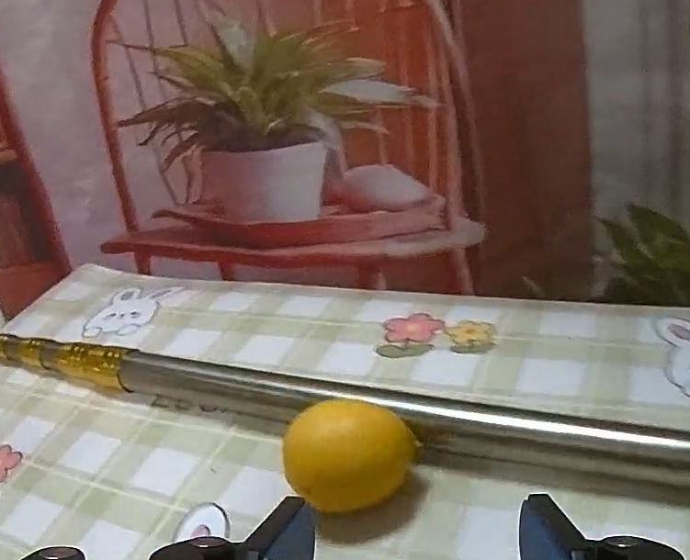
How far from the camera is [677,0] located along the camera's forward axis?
1.761 feet

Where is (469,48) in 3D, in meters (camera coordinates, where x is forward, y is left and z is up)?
(0.631, -0.115, 0.226)

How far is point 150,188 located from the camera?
0.839 metres

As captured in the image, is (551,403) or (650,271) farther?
(650,271)

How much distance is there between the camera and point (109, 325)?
61.2 cm

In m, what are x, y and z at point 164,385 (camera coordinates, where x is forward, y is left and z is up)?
(0.471, 0.128, -0.072)

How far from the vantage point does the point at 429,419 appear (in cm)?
36.9

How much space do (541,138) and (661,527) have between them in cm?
44.4

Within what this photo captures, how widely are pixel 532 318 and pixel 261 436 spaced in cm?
21.3

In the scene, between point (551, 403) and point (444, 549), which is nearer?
point (444, 549)

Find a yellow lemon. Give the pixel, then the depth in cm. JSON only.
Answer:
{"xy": [347, 454], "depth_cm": 33.1}

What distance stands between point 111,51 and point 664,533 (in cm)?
74.9

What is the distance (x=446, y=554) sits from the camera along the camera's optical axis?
1.033 feet

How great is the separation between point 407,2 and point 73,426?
481 mm

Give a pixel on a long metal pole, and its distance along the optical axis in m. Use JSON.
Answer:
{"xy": [634, 437], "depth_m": 0.316}

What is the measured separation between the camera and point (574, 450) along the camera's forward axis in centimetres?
32.9

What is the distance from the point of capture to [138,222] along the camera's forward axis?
871 millimetres

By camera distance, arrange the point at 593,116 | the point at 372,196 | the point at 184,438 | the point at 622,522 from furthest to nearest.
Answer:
the point at 372,196, the point at 593,116, the point at 184,438, the point at 622,522

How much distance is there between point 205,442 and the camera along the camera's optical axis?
0.432 meters
